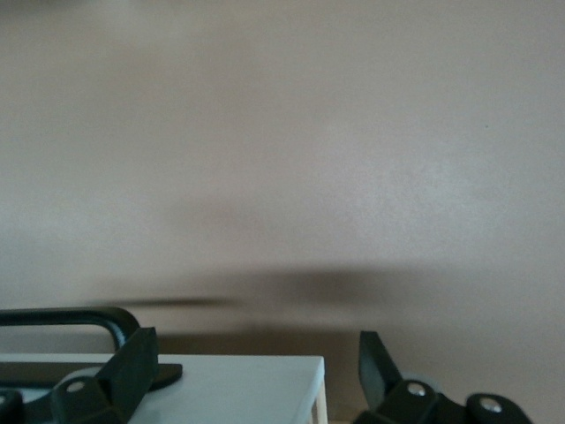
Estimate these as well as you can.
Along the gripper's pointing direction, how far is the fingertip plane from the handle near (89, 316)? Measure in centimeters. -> 7.5
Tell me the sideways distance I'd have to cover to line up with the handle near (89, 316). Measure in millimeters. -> left by 127
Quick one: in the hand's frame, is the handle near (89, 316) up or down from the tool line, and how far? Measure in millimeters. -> down by 22
